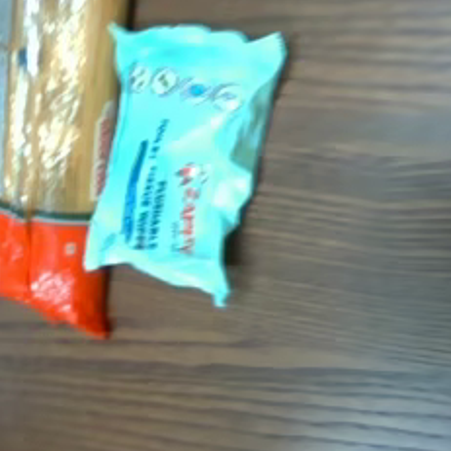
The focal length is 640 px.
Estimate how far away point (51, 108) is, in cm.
31.1
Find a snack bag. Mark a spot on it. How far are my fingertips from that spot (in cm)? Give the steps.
Where the fingertips would meet: pixel (203, 424), depth ~ 9.5 cm
Snack bag: pixel (200, 75), depth ~ 28.5 cm
Forward = object depth - fingertip depth = 28.5 - 9.5 = 19.0 cm
Right of the fingertips ~ -0.2 cm
Down from the fingertips ~ -8.7 cm
Distance = sqrt(forward**2 + right**2 + down**2) = sqrt(19.0**2 + (-0.2)**2 + (-8.7)**2) = 20.9 cm
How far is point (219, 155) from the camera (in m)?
0.282
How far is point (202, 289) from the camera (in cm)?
31.9
